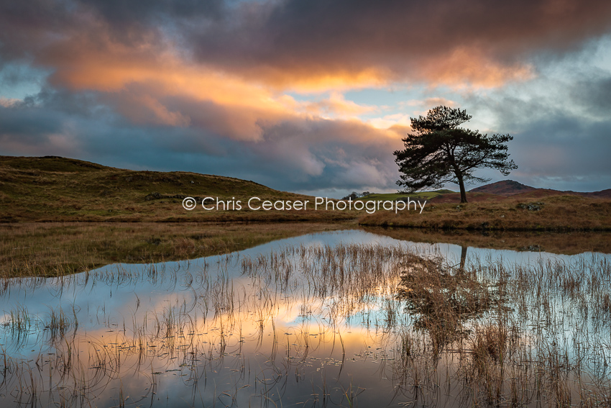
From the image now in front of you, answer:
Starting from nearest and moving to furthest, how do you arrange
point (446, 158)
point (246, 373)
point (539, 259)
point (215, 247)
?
point (246, 373)
point (539, 259)
point (215, 247)
point (446, 158)

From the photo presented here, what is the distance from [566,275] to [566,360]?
7866 mm

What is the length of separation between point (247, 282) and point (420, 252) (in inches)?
402

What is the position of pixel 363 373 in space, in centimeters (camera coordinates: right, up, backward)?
(86, -252, -492)

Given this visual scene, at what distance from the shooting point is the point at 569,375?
188 inches

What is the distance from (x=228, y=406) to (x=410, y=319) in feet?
15.0

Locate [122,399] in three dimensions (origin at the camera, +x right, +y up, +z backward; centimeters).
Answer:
(-237, -253, -431)

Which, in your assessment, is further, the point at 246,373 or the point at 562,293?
the point at 562,293

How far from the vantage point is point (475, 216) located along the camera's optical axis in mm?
36531

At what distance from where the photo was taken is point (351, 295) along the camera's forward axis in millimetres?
9656

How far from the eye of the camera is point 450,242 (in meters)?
23.3

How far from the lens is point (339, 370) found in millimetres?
5047

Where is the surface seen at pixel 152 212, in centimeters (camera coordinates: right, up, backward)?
(-3083, -173, -6669)

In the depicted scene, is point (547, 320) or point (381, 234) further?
point (381, 234)

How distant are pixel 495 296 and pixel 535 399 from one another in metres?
5.43

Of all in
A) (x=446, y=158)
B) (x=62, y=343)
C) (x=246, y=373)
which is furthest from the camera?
(x=446, y=158)

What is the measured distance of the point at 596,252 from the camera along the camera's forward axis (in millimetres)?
17391

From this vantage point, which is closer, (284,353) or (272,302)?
(284,353)

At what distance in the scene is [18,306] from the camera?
8570 mm

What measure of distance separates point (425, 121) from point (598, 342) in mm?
47180

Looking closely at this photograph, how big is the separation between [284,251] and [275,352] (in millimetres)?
13262

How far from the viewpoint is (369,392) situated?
4.43 metres

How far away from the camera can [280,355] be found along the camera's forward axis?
18.2 ft
